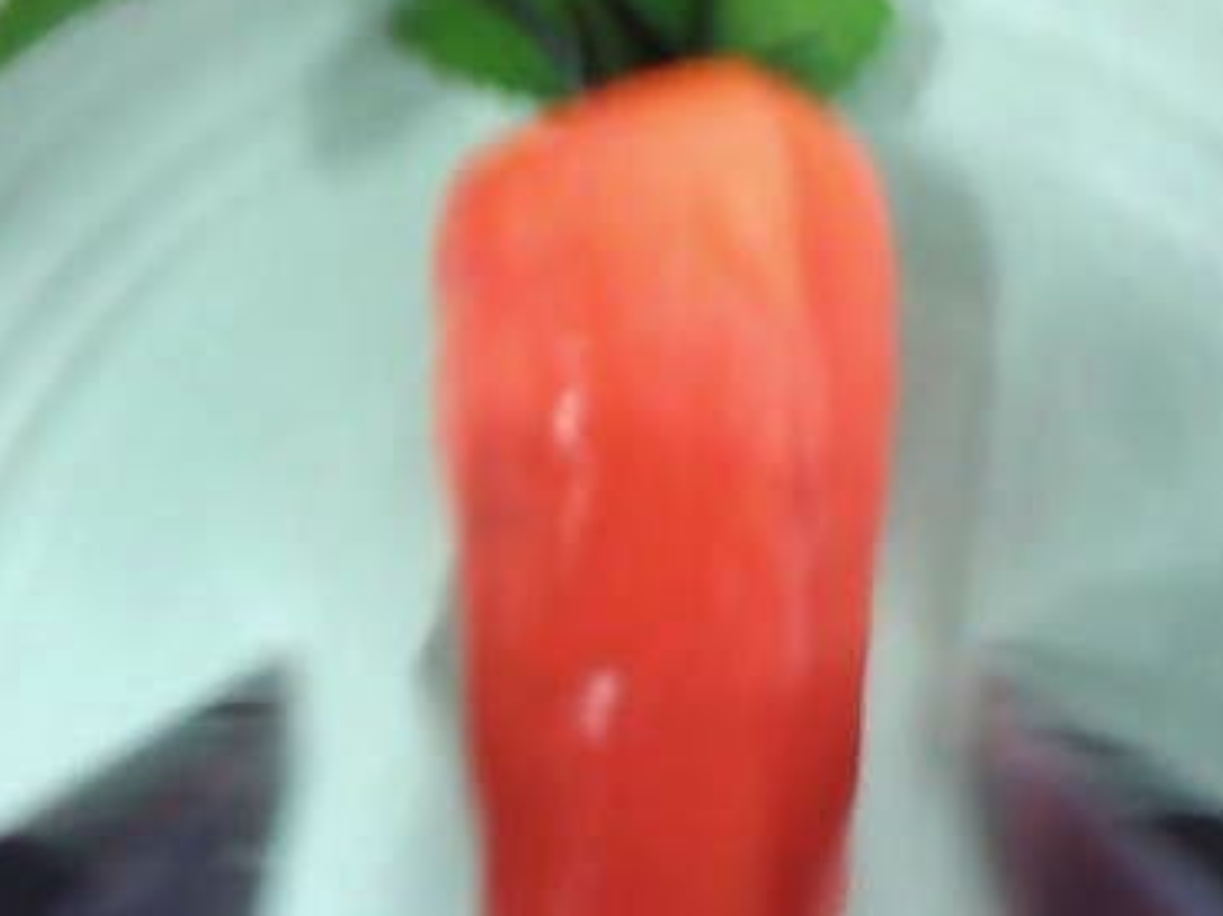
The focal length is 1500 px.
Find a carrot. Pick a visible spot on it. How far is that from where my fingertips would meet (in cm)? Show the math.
Where the fingertips would meet: at (631, 694), depth ~ 13.4 cm
Carrot: at (661, 261), depth ~ 10.9 cm
Ahead = object depth - fingertip depth = 10.9 - 13.4 = -2.5 cm
Right of the fingertips ~ 0.2 cm
Down from the fingertips ~ -3.6 cm
Total distance = sqrt(ahead**2 + right**2 + down**2) = sqrt((-2.5)**2 + 0.2**2 + (-3.6)**2) = 4.4 cm
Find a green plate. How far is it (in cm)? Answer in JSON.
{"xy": [31, 424], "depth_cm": 16.4}
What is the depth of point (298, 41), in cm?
16.5
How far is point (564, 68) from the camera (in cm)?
12.6
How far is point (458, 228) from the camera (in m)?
0.120
